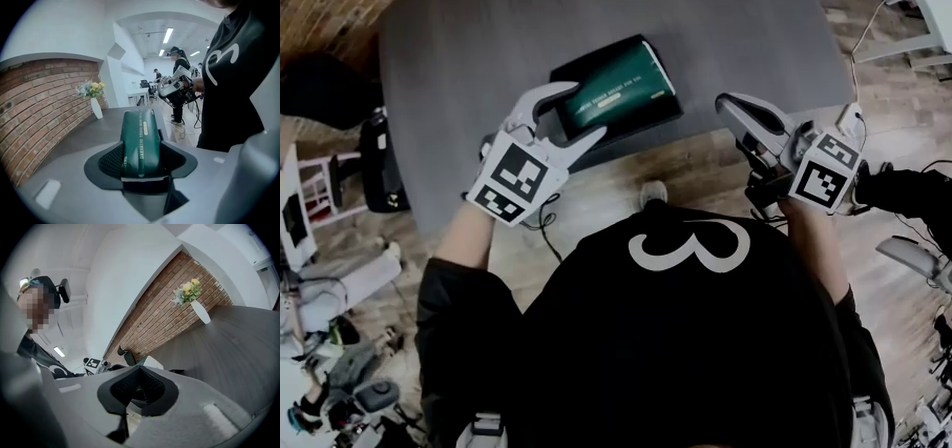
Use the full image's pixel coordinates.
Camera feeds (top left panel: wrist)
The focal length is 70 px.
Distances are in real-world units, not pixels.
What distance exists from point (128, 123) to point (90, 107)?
811 mm

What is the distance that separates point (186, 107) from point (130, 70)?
2.230m

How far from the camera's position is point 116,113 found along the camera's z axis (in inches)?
25.18

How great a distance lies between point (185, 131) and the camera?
1.117 meters

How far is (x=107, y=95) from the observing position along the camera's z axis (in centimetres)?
92.7

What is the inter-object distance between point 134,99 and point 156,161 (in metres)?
2.169

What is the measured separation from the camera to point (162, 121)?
0.426 metres

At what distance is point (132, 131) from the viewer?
0.317 ft

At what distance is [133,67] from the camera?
6.325ft

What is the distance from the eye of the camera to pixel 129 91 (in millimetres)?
1753

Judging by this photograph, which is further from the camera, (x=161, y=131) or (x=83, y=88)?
(x=83, y=88)

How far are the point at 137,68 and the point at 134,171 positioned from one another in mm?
3011

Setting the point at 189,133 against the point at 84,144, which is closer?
the point at 84,144

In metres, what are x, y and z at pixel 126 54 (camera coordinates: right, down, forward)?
(-0.372, -1.448, 1.350)

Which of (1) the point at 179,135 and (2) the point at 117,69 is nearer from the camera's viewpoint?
(2) the point at 117,69

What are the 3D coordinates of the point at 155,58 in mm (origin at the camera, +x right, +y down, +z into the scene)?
(1069, -3815, 3991)

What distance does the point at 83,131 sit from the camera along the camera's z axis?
0.408 meters

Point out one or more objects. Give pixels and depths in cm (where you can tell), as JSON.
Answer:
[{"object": "brick wall", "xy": [39, 109]}, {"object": "packet", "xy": [140, 140], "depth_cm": 8.7}]
